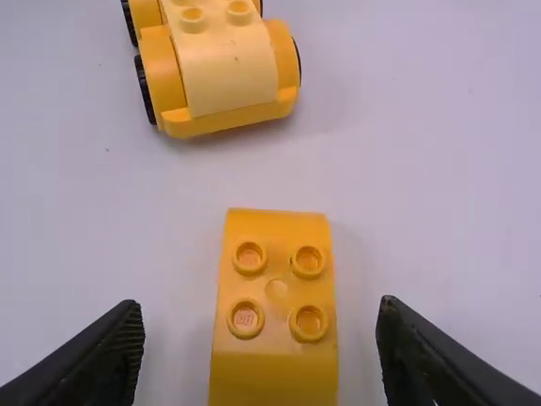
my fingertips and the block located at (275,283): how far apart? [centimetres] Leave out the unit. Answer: 1.0
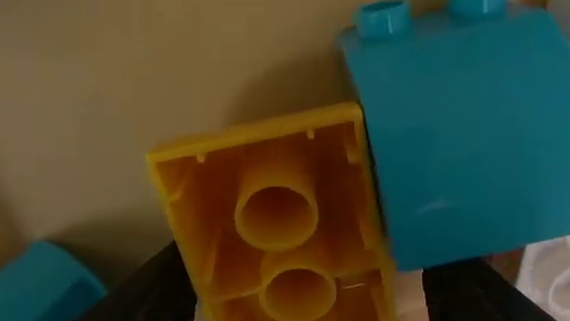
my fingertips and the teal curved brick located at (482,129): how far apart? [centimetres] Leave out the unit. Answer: 5.0
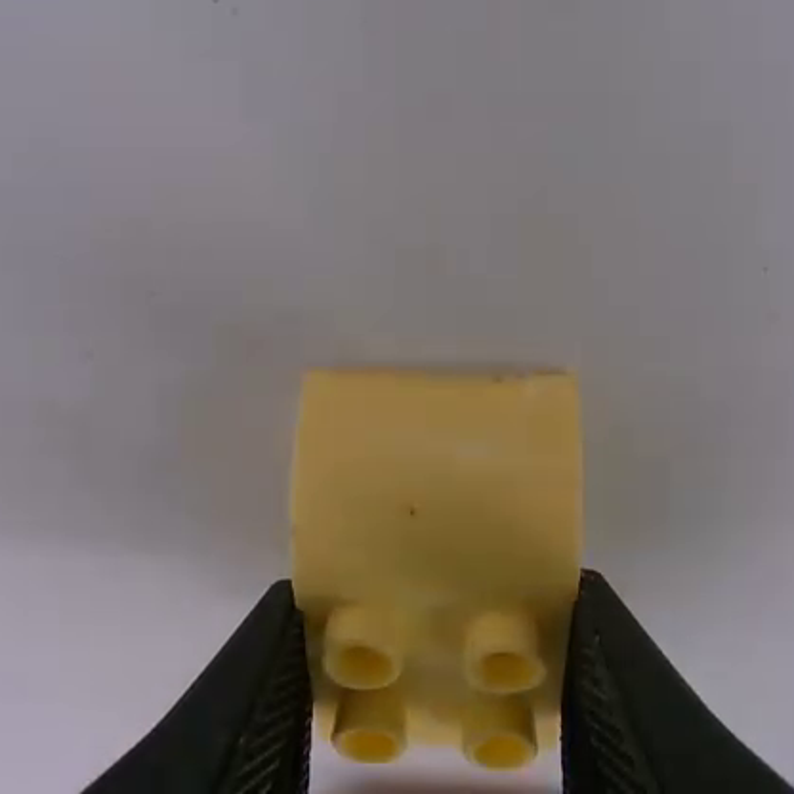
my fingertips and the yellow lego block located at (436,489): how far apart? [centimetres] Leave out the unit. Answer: 2.1
